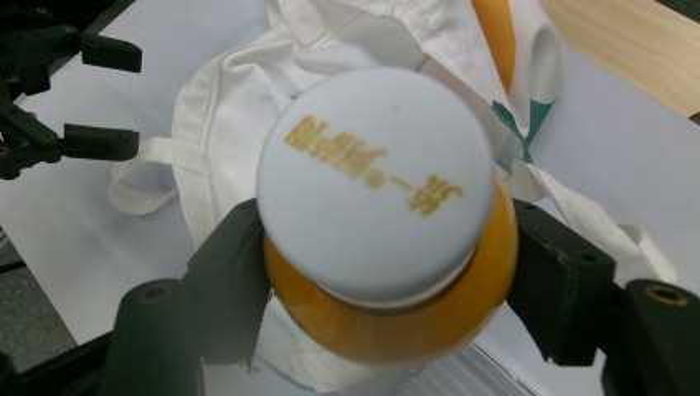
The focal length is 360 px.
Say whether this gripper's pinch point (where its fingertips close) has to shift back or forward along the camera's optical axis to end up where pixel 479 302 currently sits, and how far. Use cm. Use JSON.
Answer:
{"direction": "back", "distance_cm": 3.6}

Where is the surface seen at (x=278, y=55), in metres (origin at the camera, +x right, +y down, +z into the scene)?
(-0.057, -0.117, 0.291)

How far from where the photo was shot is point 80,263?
35.1cm

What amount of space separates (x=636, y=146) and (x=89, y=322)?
1.661 feet

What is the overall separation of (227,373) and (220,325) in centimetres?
27.6

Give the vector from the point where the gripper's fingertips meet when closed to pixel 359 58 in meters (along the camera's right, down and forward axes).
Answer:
(-0.001, -0.115, 0.159)

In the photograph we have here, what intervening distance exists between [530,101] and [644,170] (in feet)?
0.363

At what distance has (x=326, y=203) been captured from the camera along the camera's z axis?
0.189 ft

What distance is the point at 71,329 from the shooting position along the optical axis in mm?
336

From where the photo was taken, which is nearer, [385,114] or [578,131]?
[385,114]

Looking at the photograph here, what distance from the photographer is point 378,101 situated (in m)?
0.061

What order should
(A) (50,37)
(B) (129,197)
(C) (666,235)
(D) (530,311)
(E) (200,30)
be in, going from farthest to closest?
(E) (200,30) → (B) (129,197) → (C) (666,235) → (A) (50,37) → (D) (530,311)

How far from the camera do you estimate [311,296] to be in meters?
0.078

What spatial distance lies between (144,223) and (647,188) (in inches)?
17.39

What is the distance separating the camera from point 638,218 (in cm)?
27.7

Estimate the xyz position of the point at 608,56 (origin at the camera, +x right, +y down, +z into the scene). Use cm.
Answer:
(24.1, -13.2, 33.0)

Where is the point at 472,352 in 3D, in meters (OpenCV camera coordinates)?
(0.097, 0.119, 0.277)

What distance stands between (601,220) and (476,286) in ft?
0.512

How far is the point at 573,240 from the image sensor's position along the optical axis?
76 mm

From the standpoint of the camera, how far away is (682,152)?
11.10 inches

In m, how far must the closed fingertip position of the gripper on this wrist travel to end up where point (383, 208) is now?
0.057

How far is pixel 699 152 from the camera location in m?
0.280

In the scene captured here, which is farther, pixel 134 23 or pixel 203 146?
pixel 134 23

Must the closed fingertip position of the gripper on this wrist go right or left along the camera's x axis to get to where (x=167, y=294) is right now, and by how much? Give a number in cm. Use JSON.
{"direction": "left", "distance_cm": 4.2}

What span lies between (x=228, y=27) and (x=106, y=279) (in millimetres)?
285

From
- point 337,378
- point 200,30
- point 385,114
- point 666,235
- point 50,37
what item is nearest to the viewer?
point 385,114
